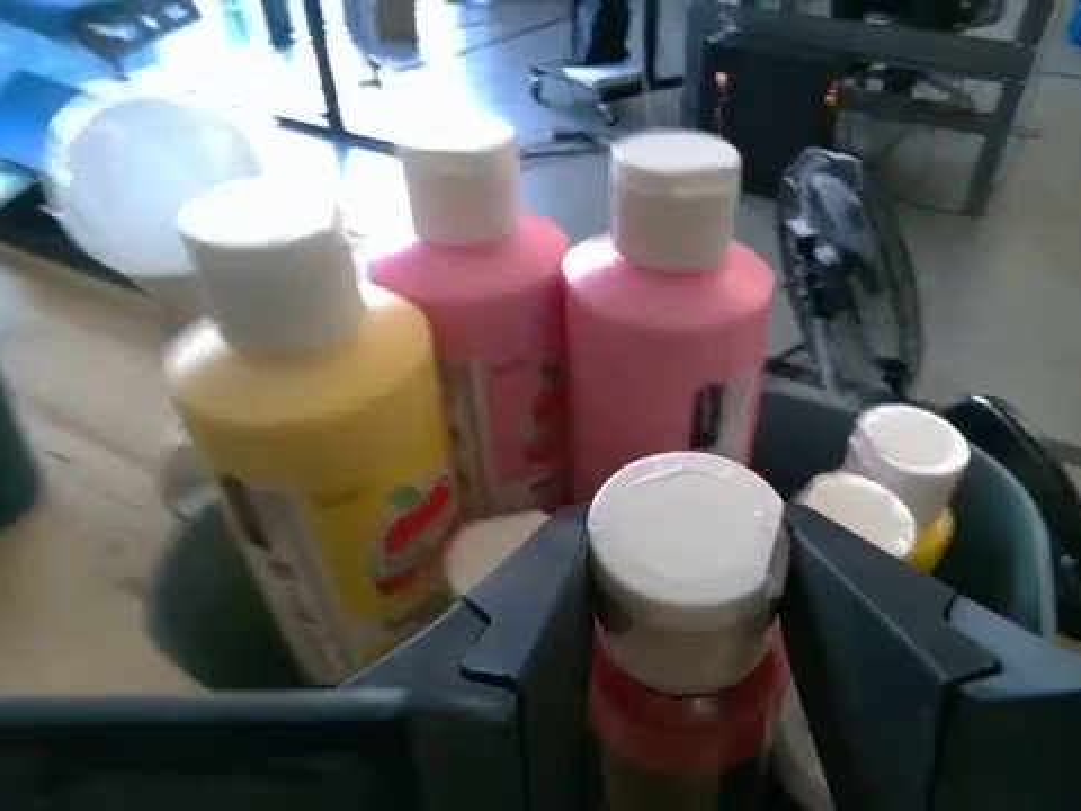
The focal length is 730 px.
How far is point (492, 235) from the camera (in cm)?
16.6
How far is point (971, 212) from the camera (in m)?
2.734
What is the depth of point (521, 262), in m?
0.169
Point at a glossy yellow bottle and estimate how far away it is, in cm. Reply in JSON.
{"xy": [318, 451], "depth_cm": 13.1}
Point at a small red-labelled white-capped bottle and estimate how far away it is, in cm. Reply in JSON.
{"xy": [676, 589], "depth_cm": 8.7}
